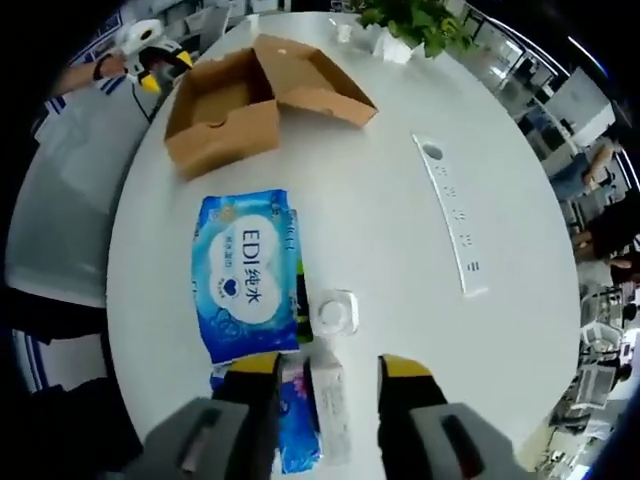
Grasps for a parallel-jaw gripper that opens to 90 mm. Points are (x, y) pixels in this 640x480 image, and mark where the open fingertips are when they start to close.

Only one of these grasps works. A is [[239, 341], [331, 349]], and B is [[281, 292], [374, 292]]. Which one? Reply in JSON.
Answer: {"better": "B", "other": "slips"}

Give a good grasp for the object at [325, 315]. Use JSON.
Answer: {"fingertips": [[294, 315], [364, 308]]}

